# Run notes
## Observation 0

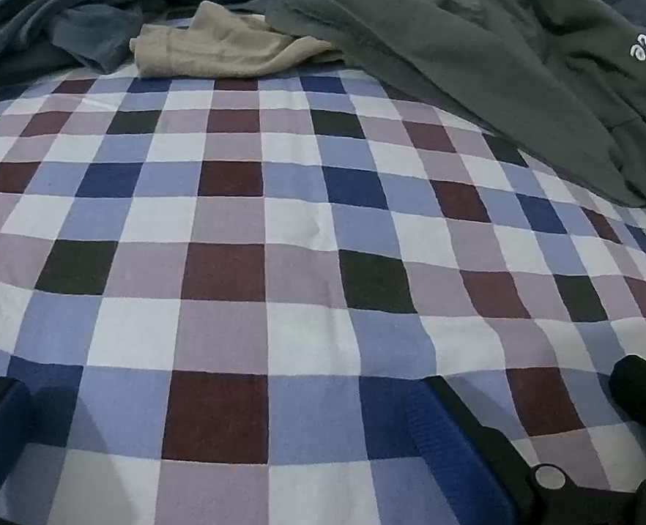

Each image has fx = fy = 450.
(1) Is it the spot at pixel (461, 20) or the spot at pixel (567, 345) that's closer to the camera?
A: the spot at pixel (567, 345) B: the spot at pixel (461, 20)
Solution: A
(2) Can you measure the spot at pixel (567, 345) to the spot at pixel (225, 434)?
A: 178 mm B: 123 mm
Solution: B
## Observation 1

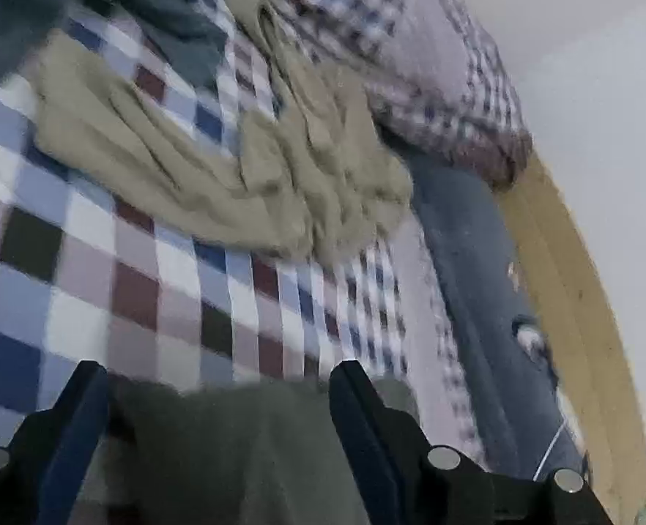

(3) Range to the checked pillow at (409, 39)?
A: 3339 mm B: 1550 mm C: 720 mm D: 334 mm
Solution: C
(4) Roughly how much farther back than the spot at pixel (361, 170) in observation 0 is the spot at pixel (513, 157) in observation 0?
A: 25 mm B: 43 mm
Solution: B
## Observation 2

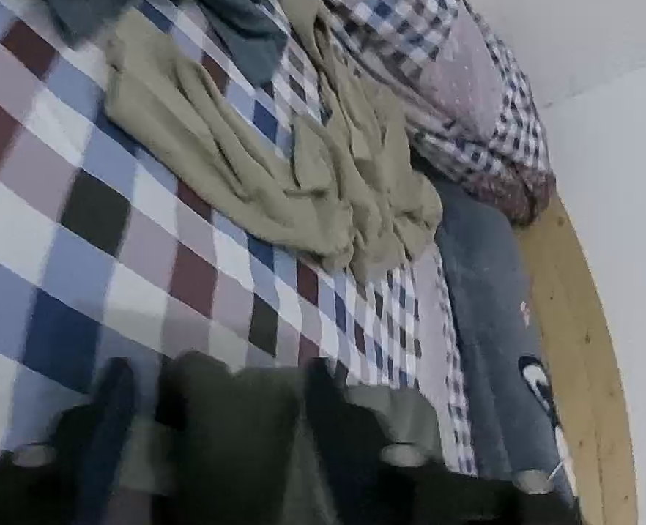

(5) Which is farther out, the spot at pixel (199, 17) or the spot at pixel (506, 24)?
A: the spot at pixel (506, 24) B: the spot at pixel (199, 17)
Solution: A
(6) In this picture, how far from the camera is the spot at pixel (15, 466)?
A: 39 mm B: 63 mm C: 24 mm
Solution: B
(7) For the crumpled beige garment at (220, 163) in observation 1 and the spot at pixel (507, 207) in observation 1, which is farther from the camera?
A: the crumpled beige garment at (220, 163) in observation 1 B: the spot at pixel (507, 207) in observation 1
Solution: B
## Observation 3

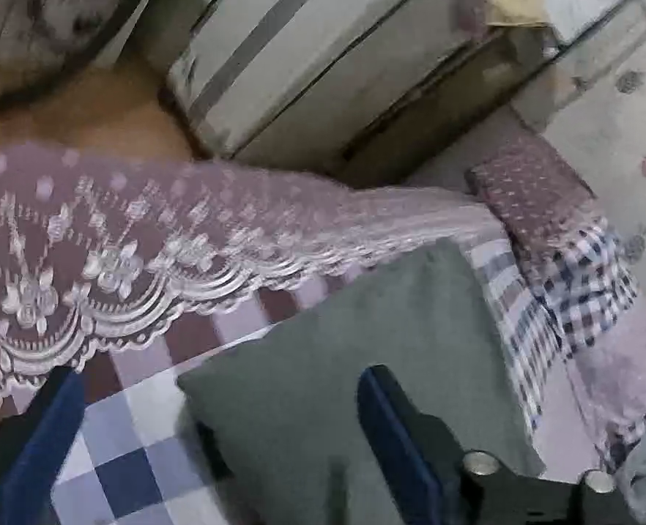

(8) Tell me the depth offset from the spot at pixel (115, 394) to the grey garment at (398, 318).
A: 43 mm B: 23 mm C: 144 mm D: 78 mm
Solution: D
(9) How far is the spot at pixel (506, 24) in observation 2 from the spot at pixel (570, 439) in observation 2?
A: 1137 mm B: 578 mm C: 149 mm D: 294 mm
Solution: A
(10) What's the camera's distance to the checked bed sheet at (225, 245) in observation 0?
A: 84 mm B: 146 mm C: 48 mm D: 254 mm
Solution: B
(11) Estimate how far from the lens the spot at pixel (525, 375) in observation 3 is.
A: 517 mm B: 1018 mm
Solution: A
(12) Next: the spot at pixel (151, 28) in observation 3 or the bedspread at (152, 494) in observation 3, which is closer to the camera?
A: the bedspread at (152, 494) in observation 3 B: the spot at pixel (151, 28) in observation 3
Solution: A
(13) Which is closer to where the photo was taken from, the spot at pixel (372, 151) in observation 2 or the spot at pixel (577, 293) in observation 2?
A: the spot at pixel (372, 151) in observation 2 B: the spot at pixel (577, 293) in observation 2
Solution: A
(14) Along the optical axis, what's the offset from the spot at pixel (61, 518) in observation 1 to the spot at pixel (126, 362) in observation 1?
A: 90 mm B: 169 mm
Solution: A
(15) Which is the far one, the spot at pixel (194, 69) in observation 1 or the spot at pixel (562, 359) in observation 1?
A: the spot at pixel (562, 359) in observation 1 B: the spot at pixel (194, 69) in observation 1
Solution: A
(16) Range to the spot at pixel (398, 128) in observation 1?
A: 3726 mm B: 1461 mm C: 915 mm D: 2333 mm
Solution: C
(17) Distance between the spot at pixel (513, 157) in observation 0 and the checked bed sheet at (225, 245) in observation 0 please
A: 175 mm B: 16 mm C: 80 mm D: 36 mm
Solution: A
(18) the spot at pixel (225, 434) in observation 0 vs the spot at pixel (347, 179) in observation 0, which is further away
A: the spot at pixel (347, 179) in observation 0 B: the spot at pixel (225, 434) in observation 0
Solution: A
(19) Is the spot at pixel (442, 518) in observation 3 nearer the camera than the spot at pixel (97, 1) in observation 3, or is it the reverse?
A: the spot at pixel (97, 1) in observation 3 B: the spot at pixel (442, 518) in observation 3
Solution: B
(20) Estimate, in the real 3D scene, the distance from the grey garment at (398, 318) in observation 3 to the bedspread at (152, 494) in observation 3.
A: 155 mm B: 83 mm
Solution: A
